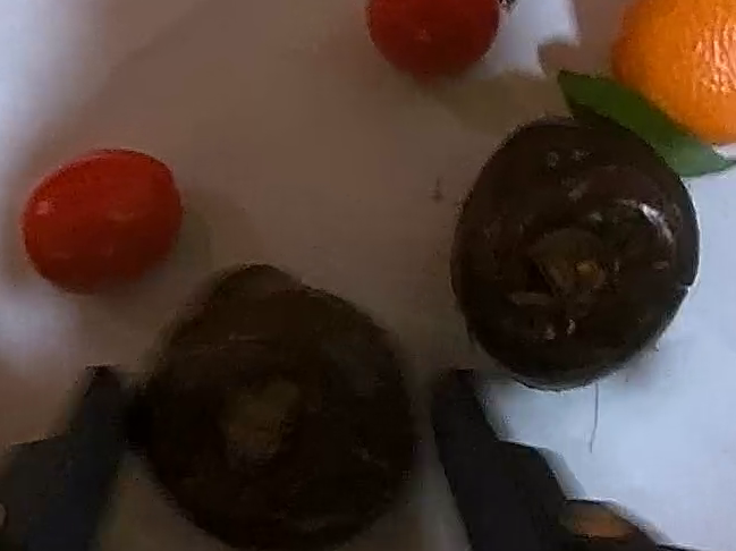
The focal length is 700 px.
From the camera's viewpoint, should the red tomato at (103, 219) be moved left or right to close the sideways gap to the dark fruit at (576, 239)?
right
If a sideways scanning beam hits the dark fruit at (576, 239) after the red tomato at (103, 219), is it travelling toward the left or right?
right
